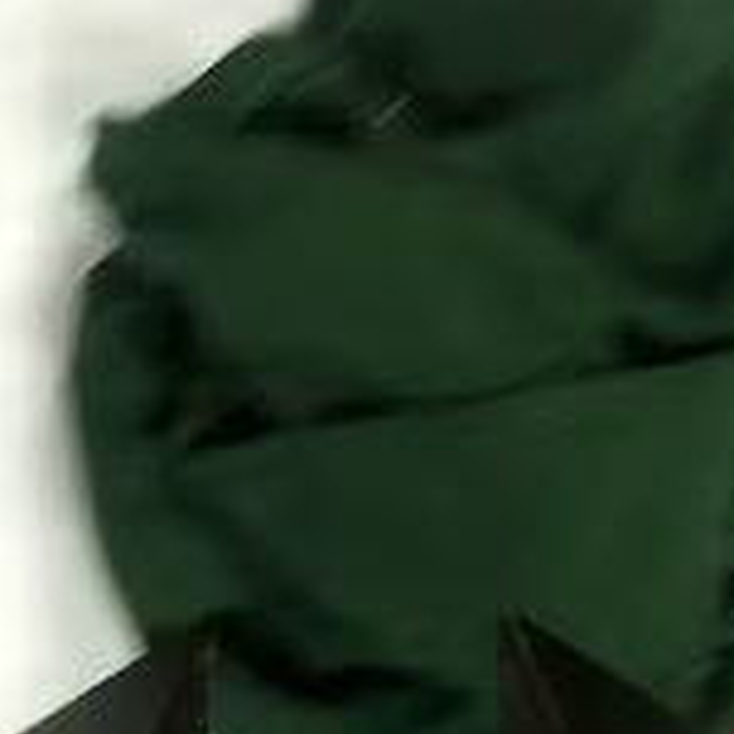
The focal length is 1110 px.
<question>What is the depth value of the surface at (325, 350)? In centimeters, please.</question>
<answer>The depth is 30.9 centimeters.</answer>
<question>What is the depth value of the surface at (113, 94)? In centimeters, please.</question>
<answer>The depth is 33.0 centimeters.</answer>
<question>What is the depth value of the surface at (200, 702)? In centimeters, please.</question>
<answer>The depth is 17.5 centimeters.</answer>
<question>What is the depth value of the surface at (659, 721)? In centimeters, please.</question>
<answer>The depth is 14.6 centimeters.</answer>
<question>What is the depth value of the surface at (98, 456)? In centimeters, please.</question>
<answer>The depth is 30.9 centimeters.</answer>
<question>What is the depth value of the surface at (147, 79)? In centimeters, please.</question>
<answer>The depth is 33.2 centimeters.</answer>
